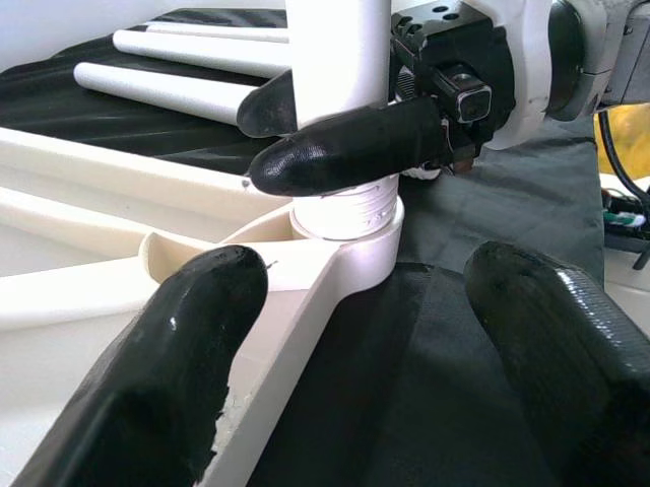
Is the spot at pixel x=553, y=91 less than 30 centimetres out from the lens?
Yes

